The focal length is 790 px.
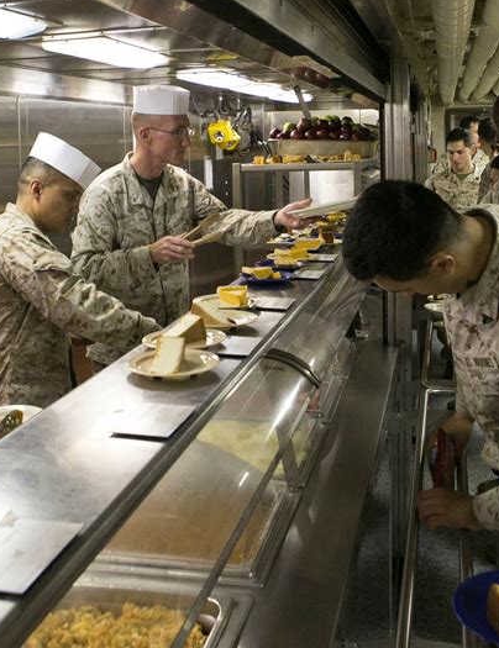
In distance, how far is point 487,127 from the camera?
6111mm

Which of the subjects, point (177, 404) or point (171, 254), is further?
point (171, 254)

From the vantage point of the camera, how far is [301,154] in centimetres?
397

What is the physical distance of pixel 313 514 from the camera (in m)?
1.80

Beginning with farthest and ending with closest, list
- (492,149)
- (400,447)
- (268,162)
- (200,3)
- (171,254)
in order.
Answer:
(492,149)
(268,162)
(400,447)
(171,254)
(200,3)

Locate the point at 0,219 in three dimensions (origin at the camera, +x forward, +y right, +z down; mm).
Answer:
(2448, -772, -326)

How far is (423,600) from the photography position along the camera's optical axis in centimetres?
302

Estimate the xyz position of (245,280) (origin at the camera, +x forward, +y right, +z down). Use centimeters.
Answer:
(279, -2, -15)

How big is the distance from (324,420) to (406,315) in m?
1.28

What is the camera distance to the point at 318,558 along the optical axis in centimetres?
159

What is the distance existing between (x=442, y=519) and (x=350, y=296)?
4.94 feet

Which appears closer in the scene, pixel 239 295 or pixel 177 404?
pixel 177 404

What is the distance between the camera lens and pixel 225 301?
2.25 m

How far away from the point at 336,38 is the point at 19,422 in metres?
1.41

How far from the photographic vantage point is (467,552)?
1623 mm

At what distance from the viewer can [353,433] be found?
2.34 metres

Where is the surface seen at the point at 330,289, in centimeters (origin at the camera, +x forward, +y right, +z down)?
(289, 29, -13)

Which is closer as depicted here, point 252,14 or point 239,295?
point 252,14

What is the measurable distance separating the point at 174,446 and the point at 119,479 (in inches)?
6.3

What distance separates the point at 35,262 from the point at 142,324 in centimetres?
37

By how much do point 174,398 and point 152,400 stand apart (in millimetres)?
40

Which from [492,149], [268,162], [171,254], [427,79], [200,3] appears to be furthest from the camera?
[427,79]

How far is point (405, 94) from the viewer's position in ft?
11.5
